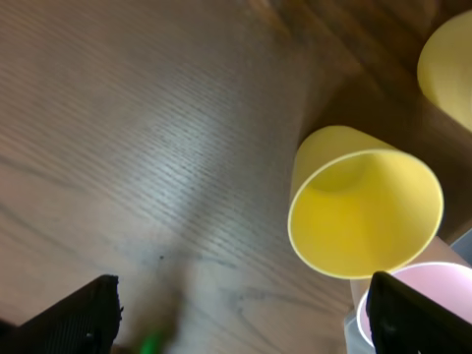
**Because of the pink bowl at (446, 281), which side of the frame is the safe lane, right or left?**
left

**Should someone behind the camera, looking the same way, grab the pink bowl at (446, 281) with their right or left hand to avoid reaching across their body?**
right

